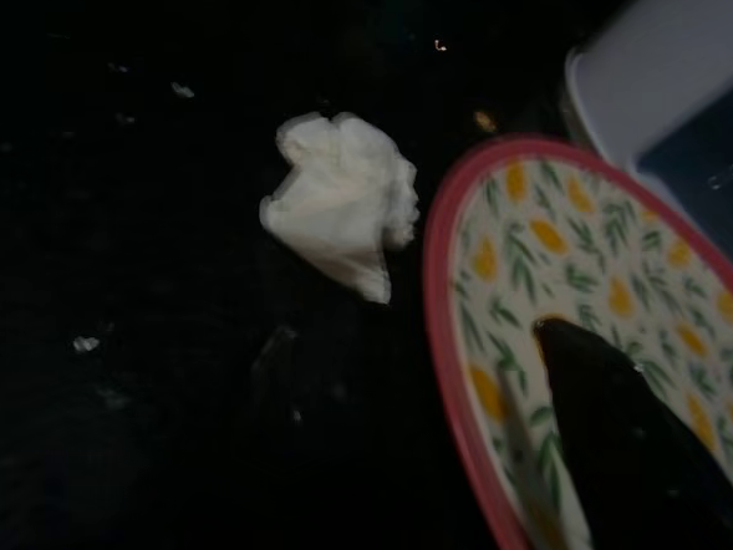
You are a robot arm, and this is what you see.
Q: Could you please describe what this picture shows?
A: A crumpled white item lies on a dark, shiny surface beside a red-rimmed, patterned, rounded object, with a dark gripper finger at the lower right and part of a pale object in the upper right corner.
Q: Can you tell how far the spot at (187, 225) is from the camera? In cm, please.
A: 13.6
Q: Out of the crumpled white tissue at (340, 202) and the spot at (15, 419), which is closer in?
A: spot at (15, 419)
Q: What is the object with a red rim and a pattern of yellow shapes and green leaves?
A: A decorated plate or tray
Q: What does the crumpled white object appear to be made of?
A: It appears to be made of soft, thin tissue paper.
